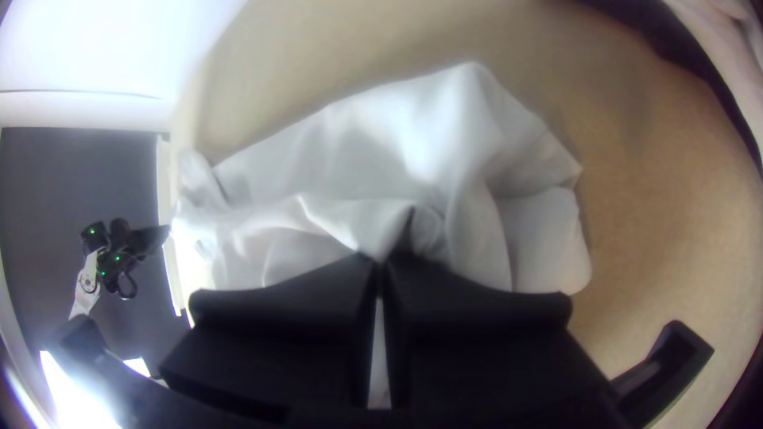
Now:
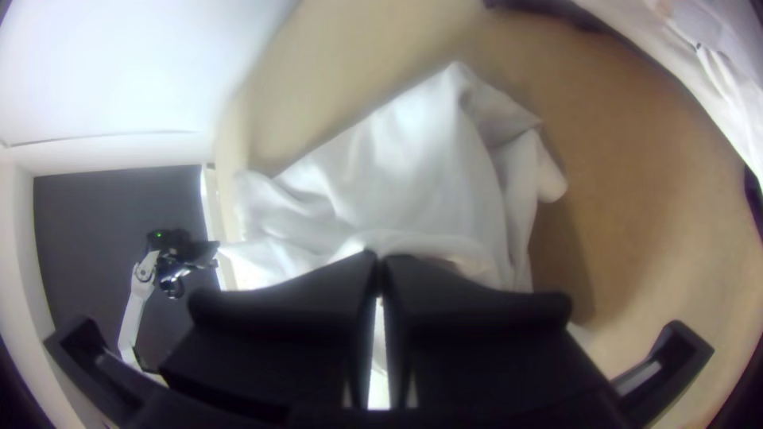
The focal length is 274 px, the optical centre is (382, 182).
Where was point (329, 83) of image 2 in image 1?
[292, 61]
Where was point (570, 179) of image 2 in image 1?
[607, 257]
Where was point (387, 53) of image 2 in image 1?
[373, 30]
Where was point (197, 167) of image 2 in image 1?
[154, 136]
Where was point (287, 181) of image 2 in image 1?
[226, 178]
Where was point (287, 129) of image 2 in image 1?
[237, 112]
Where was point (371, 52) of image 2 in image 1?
[352, 26]
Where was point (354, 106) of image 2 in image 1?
[316, 96]
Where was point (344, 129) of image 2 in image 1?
[298, 125]
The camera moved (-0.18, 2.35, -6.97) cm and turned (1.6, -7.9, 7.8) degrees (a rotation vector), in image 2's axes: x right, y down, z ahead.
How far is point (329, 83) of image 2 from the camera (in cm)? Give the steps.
In image 1: (292, 61)
Lens distortion: too large to triangulate
Depth by eye ≈ 30.2 cm
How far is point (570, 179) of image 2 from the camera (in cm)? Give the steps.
In image 1: (607, 257)
Lens distortion: too large to triangulate
Depth by eye ≈ 14.2 cm
